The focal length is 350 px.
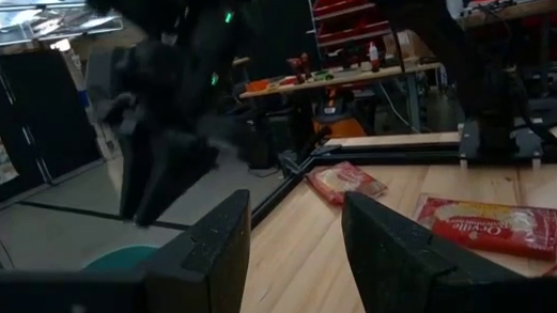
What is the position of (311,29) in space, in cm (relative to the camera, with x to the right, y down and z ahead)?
(43.9, -169.2, 456.7)

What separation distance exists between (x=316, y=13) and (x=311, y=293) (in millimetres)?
4568

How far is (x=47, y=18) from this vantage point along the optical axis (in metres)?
5.34

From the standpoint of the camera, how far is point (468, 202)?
0.53m

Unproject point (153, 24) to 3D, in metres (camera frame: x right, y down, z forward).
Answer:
(-0.105, -0.111, 0.284)

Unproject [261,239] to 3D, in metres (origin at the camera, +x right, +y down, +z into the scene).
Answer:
(-0.029, 0.139, 0.583)

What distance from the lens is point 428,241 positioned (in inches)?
2.83

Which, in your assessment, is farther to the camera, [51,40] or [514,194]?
[51,40]

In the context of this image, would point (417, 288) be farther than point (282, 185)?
No

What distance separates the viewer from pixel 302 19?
14.965 ft

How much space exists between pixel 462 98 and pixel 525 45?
3.21 meters

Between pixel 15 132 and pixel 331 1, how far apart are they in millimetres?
4479

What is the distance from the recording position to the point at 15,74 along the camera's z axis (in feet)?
14.37

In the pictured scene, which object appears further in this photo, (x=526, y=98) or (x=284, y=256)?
(x=526, y=98)

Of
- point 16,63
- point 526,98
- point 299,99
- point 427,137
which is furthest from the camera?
point 16,63

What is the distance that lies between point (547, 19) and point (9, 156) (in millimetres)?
6003

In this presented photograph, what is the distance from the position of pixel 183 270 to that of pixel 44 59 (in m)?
5.75

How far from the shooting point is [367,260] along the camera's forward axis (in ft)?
0.29

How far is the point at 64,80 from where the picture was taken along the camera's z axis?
4825 mm

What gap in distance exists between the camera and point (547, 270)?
0.39 metres

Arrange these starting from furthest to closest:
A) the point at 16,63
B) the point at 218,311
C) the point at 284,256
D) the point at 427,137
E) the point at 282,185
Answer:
the point at 16,63 > the point at 427,137 > the point at 282,185 > the point at 284,256 > the point at 218,311

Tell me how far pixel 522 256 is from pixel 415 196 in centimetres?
20.8

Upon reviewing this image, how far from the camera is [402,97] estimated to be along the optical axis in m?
3.50
